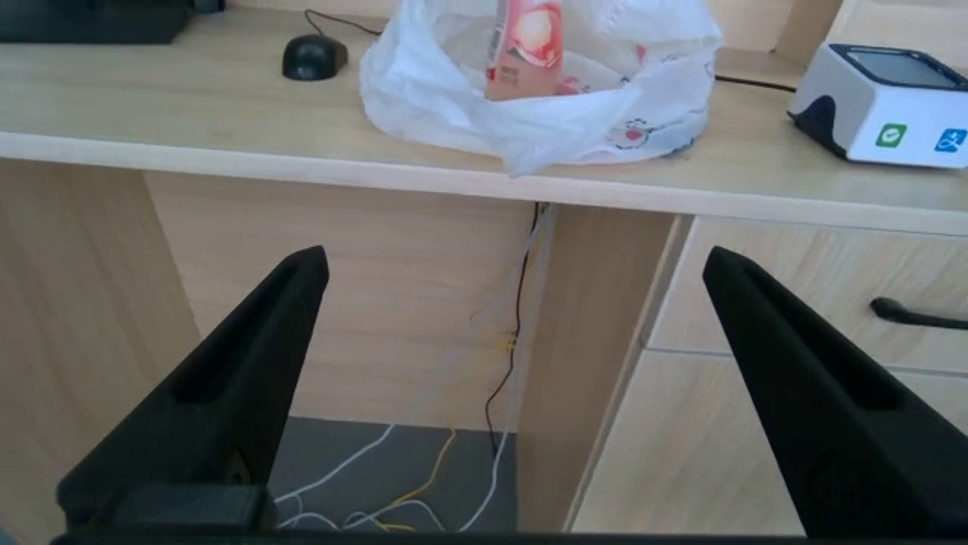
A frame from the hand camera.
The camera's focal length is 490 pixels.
**Sliding the camera sideways to get the mouse out of the shot quickest, which way should it move, right or left?
A. right
B. left**
A

**After mirroring the image left-to-right, is the mouse on the right or left side?
A. right
B. left**
A

